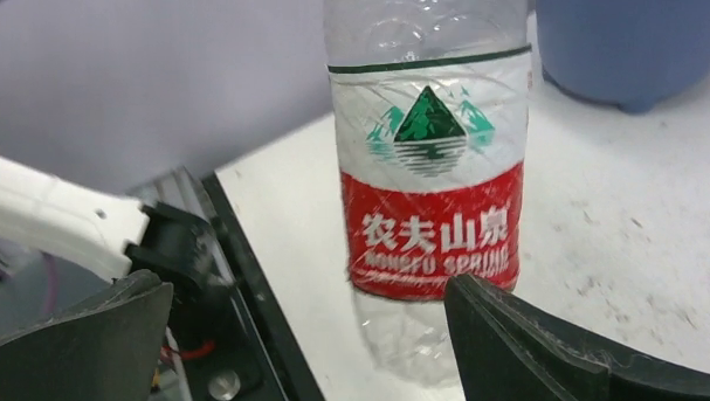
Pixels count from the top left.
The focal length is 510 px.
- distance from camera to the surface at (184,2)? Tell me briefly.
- Its depth is about 0.611 metres.
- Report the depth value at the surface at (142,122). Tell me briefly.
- About 0.671 metres.
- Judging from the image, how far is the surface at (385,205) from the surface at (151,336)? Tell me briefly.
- Estimated: 0.082 metres.
